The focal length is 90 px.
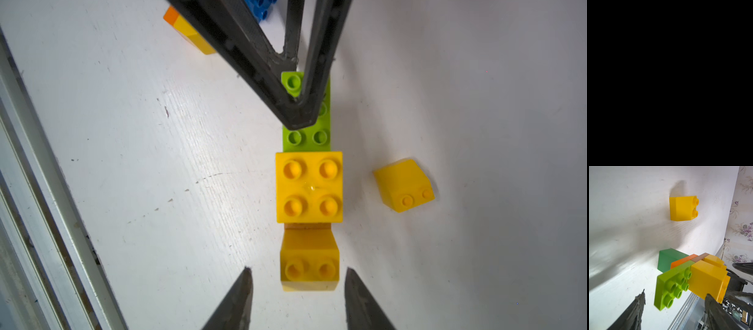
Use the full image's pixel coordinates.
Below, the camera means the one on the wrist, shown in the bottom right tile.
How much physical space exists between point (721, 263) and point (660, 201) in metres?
0.121

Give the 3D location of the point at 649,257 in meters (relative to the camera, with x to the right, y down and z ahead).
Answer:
(-0.031, 0.012, 0.136)

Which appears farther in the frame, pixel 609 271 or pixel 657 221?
pixel 657 221

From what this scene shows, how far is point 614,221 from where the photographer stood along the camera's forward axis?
0.089m

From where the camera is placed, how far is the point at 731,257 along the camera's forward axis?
69.2 centimetres

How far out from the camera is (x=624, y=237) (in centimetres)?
10.0

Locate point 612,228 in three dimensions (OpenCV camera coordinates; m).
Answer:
(-0.055, -0.018, 0.089)

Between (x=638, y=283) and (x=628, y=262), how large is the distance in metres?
0.038

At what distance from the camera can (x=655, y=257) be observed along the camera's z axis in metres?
0.147

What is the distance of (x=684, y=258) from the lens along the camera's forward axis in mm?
135

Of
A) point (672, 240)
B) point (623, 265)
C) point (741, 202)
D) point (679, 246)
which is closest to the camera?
point (623, 265)

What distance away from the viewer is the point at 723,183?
11.84 inches

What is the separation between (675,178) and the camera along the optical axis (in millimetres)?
132

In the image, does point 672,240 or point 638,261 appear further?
point 672,240

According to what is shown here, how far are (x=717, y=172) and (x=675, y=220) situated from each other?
215 millimetres

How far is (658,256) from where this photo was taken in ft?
0.494

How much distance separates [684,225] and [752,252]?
25.90 inches

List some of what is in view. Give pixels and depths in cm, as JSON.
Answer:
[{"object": "dark green brick", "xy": [668, 258], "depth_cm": 14.3}, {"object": "orange brick", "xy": [682, 260], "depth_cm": 13.0}]
